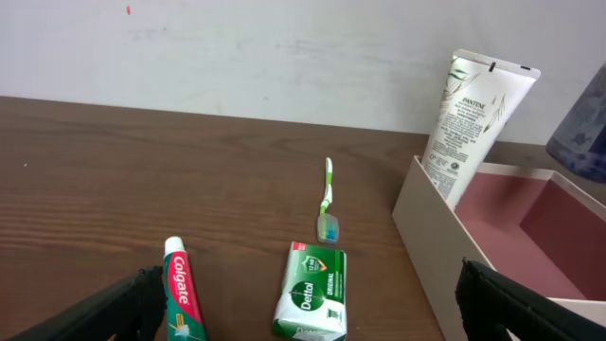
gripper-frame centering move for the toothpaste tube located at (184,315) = 9.3 centimeters to the left / 13.1 centimeters down
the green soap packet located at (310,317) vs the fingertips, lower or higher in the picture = lower
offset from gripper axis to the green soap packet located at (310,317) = 0.4 centimeters to the right / 13.4 centimeters down
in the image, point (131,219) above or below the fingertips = above
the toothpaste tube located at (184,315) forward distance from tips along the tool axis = 9.1 centimeters
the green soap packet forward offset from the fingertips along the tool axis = 9.2 centimeters
